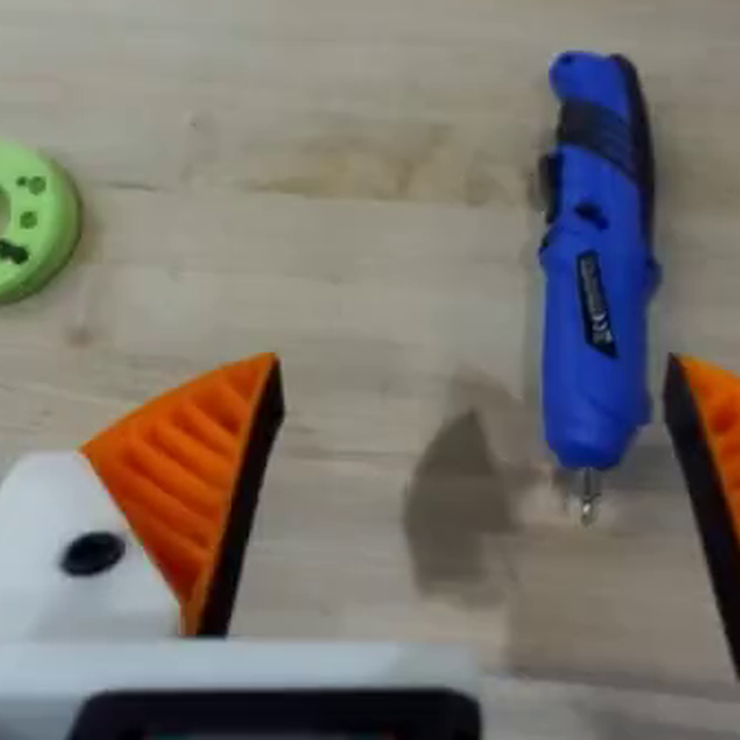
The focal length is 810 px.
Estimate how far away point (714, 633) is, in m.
0.37
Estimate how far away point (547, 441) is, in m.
0.36
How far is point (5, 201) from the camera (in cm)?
43.4
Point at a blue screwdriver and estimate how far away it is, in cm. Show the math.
Location: (595, 168)
Edges: (596, 55), (603, 472)
Size in pixels = sqrt((603 - 596)**2 + (472 - 55)**2) = 417 px
Real size ~ 20.1 cm
Distance = focal length * real size / size in pixels = 810 * 20.1 / 417 = 39.0 cm
